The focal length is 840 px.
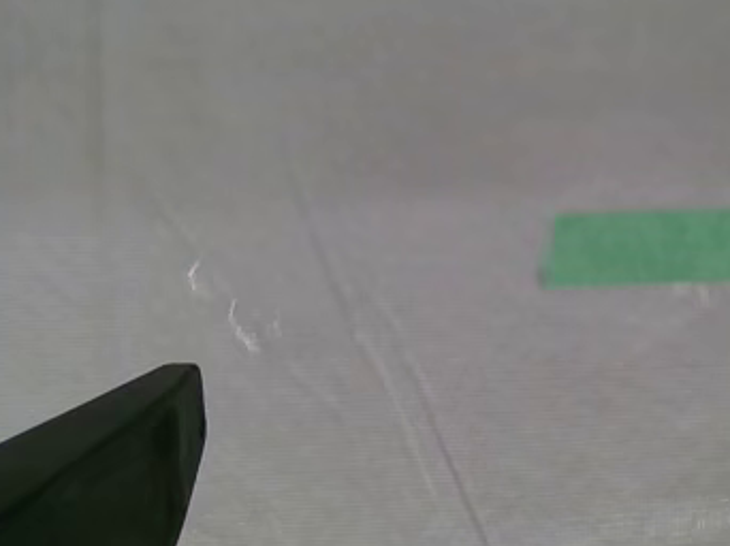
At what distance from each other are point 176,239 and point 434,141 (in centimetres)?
7.0

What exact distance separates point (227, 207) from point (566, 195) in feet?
0.285

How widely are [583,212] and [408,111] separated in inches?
2.05

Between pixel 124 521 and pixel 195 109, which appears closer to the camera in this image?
pixel 124 521

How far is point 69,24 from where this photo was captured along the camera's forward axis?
221mm

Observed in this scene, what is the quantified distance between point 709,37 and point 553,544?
0.454ft

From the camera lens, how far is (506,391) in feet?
0.694

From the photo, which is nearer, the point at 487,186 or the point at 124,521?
the point at 124,521

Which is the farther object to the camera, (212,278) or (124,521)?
(212,278)

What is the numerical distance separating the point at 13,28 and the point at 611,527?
199 mm

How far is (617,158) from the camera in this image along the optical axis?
21.3 cm

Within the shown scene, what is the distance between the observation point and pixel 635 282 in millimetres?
212

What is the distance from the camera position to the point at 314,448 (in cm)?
21.3

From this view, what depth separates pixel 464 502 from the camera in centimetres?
21.1

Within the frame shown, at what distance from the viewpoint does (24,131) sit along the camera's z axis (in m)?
0.220

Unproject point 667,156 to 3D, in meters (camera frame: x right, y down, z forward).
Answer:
(0.079, -0.030, 0.213)

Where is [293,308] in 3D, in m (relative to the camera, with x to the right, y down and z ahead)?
(-0.018, 0.009, 0.215)

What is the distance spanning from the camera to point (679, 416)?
20.9 centimetres

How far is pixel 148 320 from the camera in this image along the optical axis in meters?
0.216

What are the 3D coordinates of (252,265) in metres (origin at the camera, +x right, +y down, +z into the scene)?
(-0.028, -0.002, 0.216)

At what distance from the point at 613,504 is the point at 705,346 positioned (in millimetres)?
47
